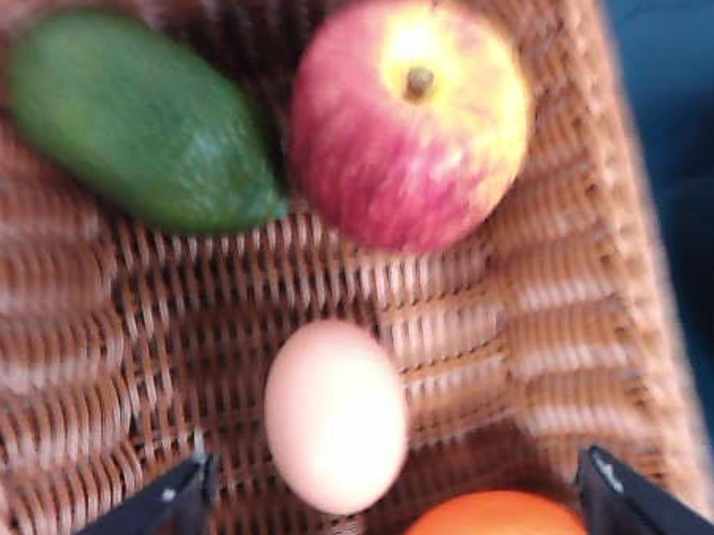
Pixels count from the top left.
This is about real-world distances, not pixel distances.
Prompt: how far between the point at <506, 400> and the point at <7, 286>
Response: I'd say 6.4 inches.

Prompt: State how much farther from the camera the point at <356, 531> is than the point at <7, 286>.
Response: The point at <356, 531> is farther by 1.6 inches.

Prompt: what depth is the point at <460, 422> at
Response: Close to 9.9 inches.

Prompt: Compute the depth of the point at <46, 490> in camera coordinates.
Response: Looks like 7.8 inches.

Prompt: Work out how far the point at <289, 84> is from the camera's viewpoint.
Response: Looks like 10.2 inches.

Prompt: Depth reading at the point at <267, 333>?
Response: Its depth is about 9.8 inches.

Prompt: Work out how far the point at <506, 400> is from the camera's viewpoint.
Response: Around 10.0 inches.

